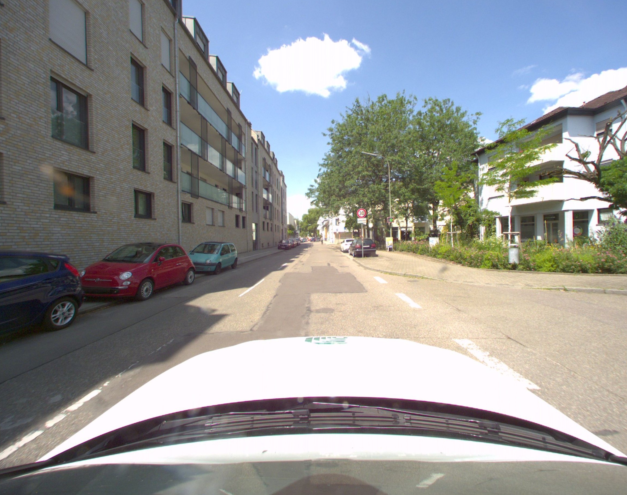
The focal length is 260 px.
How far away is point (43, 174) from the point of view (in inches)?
310

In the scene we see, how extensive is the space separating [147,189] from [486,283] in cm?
1427

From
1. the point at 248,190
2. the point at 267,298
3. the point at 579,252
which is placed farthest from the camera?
the point at 248,190

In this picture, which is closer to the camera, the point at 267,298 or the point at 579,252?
the point at 267,298

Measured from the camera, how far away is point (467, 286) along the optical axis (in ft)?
25.2

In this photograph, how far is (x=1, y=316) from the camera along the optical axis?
4.06 metres

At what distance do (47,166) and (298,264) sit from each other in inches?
415

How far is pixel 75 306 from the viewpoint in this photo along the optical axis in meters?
5.32

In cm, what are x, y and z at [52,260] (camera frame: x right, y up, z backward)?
(-479, -23, -501)

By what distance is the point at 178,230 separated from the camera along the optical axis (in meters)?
14.9

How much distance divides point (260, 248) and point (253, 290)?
26.3 metres

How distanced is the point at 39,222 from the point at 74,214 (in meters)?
1.15

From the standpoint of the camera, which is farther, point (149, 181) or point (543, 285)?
point (149, 181)

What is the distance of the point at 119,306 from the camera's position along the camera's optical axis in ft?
21.9

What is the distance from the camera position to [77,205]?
9.29m

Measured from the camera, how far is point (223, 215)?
21932 mm

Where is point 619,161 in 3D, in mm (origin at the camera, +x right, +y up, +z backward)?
(13142, 3640, -10633)

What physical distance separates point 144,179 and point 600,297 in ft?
53.6

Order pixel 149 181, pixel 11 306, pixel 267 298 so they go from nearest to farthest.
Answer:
pixel 11 306, pixel 267 298, pixel 149 181

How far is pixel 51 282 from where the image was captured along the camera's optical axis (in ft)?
15.6

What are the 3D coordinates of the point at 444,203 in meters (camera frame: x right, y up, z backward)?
(10.00, 3.31, -19.52)

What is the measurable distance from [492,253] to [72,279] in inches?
527

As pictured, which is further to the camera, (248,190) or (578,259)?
(248,190)
